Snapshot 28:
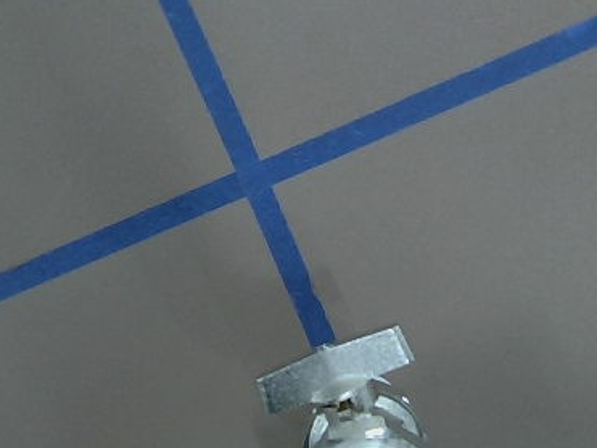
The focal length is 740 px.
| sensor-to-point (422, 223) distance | 27 cm |
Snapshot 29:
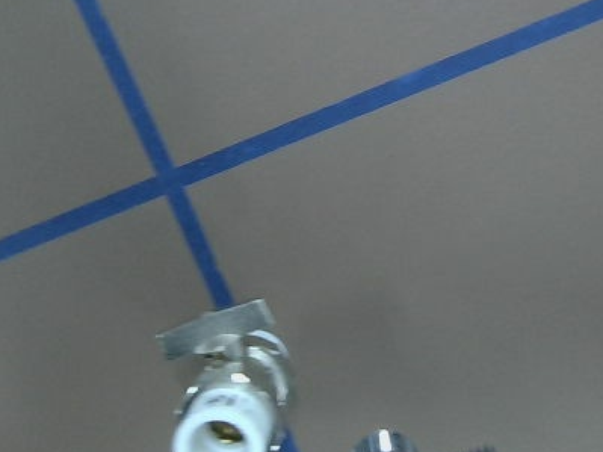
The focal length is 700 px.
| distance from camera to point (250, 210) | 34 cm |
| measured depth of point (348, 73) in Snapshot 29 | 32 cm |
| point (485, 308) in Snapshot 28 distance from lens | 27 cm |
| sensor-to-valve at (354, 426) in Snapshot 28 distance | 21 cm |
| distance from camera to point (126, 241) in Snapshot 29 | 34 cm |
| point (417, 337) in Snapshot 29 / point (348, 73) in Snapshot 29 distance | 13 cm |
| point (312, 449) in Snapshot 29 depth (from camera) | 35 cm |
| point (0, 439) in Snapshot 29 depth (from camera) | 37 cm |
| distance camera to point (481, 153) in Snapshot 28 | 27 cm |
